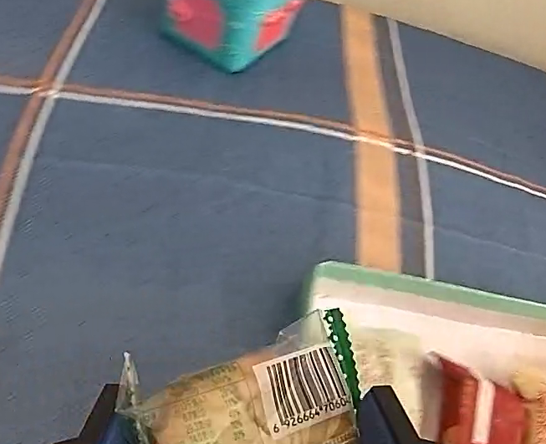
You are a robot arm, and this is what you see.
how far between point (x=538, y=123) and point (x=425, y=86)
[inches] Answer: 4.5 in
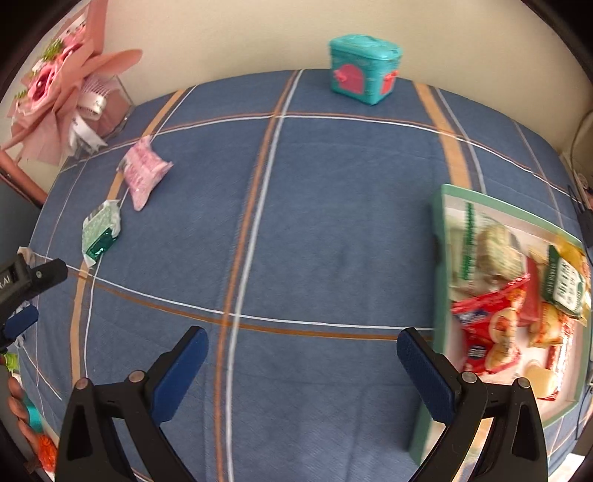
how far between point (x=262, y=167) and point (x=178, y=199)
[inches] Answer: 3.7 in
